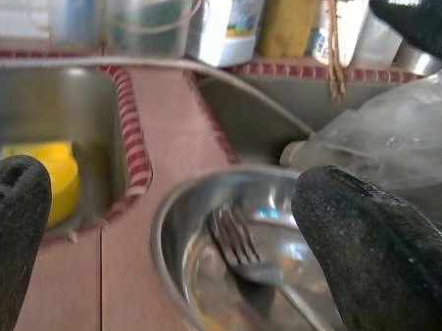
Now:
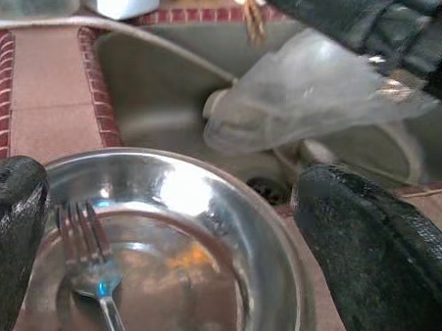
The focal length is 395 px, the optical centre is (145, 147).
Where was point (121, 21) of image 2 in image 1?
[219, 68]
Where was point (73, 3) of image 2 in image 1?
[181, 49]
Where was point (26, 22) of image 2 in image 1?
[140, 61]
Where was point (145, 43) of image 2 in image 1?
[237, 90]
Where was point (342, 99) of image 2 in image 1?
[426, 158]
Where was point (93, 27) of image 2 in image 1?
[195, 72]
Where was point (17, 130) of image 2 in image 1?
[151, 149]
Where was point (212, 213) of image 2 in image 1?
hidden
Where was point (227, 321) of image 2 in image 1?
hidden
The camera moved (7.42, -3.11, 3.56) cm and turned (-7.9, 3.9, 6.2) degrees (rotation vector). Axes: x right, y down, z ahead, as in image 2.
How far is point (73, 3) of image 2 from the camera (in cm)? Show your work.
In image 1: (181, 49)
Lens distortion: small
Without the rotation = (181, 49) rotated by (7.9, -3.9, -6.2) degrees = (141, -13)
Disparity in x = 141 − 73 = 68 px
Pixels from centre = 141 − 145 = -4 px
Depth = (focal length × move right − pixels from centre × move ahead) / disparity = (395 × 7.42 − (-4) × 3.56) / 68 = (2930.9 − (-14.24)) / 68 = 2945.14 / 68 = 43.3 cm
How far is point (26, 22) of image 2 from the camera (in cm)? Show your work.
In image 1: (140, 61)
Lens distortion: small
Without the rotation = (140, 61) rotated by (7.9, -3.9, -6.2) degrees = (100, 4)
Disparity in x = 100 − 26 = 74 px
Pixels from centre = 100 − 145 = -45 px
Depth = (focal length × move right − pixels from centre × move ahead) / disparity = (395 × 7.42 − (-45) × 3.56) / 74 = (2930.9 − (-160.2)) / 74 = 3091.1 / 74 = 41.8 cm
